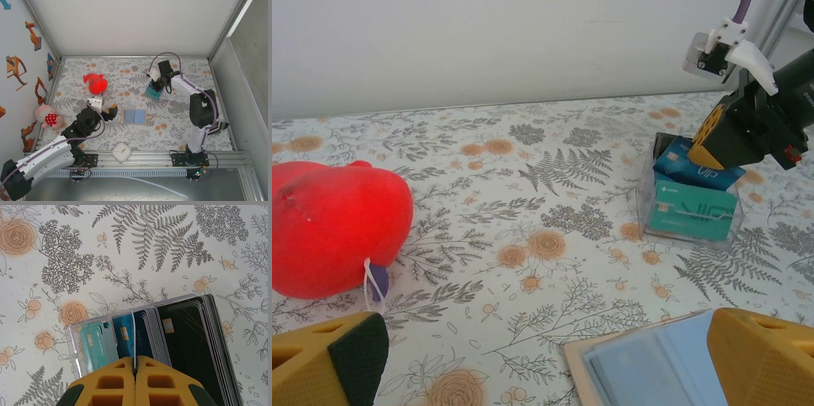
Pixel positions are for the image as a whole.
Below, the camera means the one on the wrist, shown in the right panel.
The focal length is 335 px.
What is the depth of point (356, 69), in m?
0.535
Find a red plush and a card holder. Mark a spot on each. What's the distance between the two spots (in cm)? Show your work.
Red plush: pixel (331, 229), depth ≈ 24.2 cm
Card holder: pixel (645, 372), depth ≈ 27.3 cm
Offset in the image plane ≈ 26.8 cm
Depth offset = 27.3 − 24.2 = 3.1 cm
Total distance = √(offset in the image plane² + depth offset²) = √(26.8² + 3.1²) = 27.0 cm
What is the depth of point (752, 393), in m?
0.075
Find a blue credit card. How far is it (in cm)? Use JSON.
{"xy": [687, 165], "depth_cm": 37.9}
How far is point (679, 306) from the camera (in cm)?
32.7
